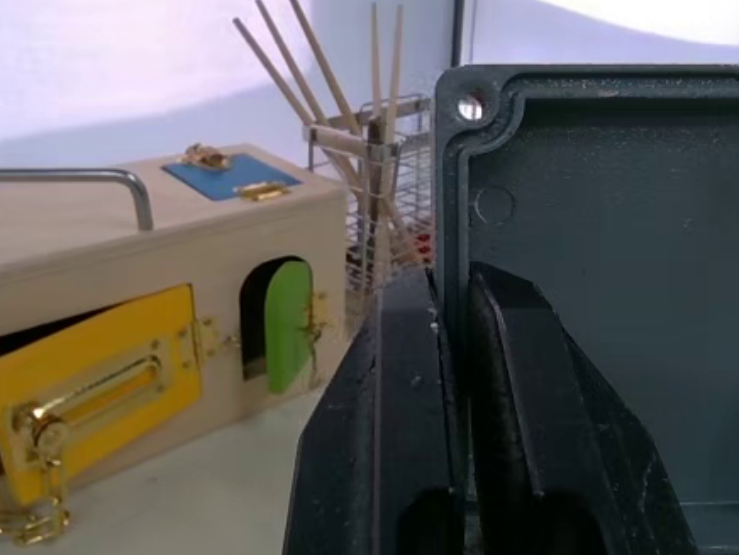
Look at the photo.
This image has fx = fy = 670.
(1) Where in the image do you see the raised lid, and how far from the camera (in mm)? Don't guess: give 'not visible' if it isn't shown.
Solution: column 688, row 338, 108 millimetres
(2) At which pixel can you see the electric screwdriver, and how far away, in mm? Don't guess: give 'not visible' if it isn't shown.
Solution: not visible
(3) What's the camera's distance to the spot at pixel column 190, row 406, in mm? A rough figure will do. Leave out the unit.
Solution: 382
